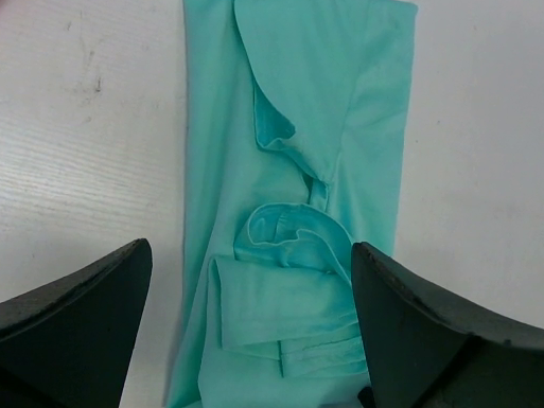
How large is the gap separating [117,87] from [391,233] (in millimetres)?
264

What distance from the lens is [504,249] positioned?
1.582 feet

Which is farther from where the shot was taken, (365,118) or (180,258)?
(365,118)

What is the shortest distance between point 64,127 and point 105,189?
0.048 m

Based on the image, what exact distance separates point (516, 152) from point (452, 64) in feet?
0.466

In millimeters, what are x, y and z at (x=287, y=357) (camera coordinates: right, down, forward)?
(11, 111, 302)

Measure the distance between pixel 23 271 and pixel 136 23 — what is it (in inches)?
7.27

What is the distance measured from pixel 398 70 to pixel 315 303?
234 millimetres

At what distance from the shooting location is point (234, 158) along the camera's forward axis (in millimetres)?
300

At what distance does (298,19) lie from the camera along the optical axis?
332 millimetres

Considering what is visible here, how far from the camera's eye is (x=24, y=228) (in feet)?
0.847

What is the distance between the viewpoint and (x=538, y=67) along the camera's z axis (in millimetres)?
525

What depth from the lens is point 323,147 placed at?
0.329m

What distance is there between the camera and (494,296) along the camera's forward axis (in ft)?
1.550

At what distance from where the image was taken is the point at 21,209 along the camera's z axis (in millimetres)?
258

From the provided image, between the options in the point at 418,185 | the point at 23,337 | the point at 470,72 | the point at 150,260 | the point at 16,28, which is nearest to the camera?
the point at 23,337

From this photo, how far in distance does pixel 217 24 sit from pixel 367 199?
18.8cm

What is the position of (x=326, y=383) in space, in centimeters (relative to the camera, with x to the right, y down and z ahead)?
(4.1, 13.7, 32.0)

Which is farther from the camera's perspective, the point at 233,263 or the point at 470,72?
the point at 470,72

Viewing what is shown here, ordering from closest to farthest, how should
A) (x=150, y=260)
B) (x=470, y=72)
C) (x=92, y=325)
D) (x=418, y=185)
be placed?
(x=92, y=325)
(x=150, y=260)
(x=418, y=185)
(x=470, y=72)

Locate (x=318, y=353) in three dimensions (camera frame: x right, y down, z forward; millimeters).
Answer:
(35, 112, 314)

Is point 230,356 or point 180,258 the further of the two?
point 180,258

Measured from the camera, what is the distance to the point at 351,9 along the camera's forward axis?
0.365 meters
